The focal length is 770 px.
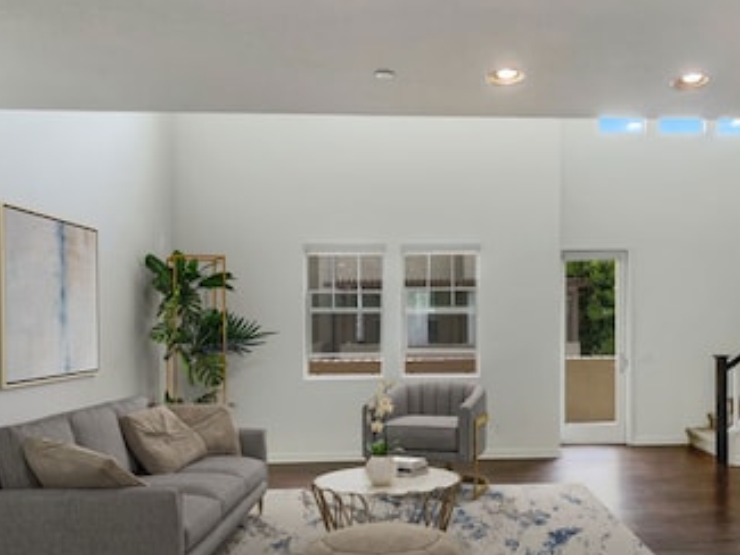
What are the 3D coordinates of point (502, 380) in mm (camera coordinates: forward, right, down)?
(7634, 1346, 1057)

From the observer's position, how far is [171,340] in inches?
273

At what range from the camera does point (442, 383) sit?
277 inches

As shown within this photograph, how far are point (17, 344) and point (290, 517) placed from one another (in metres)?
2.01

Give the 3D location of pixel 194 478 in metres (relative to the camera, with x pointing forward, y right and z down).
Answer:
(4.43, -0.99, 1.17)

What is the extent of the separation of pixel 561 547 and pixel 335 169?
182 inches

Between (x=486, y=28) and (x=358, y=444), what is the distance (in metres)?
5.49

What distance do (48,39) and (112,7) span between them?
1.49 ft

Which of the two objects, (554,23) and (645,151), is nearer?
(554,23)

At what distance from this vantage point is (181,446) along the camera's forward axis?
4.94 meters

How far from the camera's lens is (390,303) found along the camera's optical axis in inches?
308

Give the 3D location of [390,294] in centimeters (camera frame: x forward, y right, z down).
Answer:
(783, 23, 19)

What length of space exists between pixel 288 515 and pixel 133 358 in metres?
2.25

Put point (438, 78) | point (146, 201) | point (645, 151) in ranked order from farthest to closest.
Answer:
point (645, 151) → point (146, 201) → point (438, 78)

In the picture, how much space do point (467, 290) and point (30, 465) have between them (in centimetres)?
496

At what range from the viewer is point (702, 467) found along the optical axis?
6888 millimetres

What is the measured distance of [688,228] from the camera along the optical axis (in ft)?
27.5

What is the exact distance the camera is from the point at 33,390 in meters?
4.94

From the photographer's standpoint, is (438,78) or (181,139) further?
(181,139)

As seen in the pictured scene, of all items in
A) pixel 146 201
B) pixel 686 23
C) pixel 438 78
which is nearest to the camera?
pixel 686 23

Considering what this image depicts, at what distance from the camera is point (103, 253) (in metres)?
6.17

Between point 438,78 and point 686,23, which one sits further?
point 438,78

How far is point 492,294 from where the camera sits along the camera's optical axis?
303 inches
